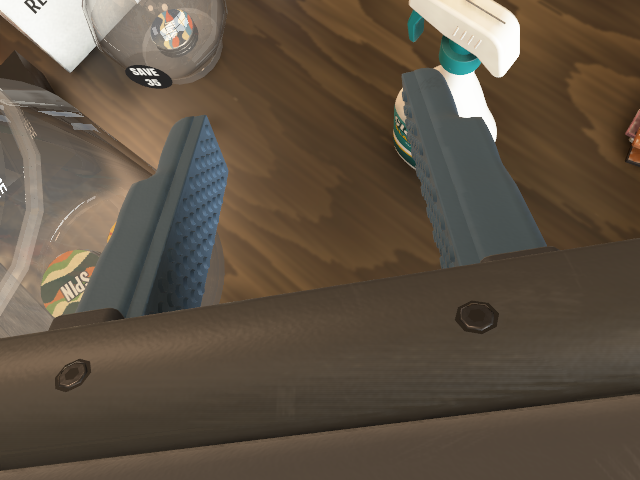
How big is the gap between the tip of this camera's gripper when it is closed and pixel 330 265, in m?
0.449

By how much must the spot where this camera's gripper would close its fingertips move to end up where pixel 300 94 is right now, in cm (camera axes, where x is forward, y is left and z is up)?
(49.7, 2.1, 14.6)

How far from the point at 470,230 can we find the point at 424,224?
0.511m

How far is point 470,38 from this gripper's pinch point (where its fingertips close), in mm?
257

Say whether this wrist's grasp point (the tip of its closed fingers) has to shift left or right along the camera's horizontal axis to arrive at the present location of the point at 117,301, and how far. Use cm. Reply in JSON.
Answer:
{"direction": "left", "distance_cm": 3.3}

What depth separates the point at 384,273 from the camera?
585 millimetres

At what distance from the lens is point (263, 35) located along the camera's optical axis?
67.1 centimetres

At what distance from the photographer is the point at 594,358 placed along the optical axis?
53mm

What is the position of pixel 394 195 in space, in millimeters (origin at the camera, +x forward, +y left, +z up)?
(603, -86, 51)

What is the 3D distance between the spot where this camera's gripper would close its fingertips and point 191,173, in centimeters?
4.0

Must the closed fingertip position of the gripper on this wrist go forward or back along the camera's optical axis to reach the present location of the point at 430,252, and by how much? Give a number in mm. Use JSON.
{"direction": "forward", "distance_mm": 434}

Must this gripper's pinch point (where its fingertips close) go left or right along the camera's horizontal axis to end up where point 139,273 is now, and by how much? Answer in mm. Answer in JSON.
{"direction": "left", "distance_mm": 31}

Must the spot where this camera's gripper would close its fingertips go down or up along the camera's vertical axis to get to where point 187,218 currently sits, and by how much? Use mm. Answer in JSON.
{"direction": "down", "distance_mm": 28}

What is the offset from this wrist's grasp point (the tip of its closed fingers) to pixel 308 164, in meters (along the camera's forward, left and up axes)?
(0.475, 0.011, 0.057)

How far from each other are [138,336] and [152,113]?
2.128 ft

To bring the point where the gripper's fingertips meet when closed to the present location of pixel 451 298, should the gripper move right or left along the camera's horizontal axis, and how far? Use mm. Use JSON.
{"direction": "right", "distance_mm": 19}

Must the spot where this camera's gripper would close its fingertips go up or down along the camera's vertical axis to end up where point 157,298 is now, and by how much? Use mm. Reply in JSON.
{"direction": "down", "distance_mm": 44}

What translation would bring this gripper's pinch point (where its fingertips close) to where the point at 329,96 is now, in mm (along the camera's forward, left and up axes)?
(492, -15, 143)

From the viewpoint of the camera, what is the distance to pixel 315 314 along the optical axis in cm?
6.5
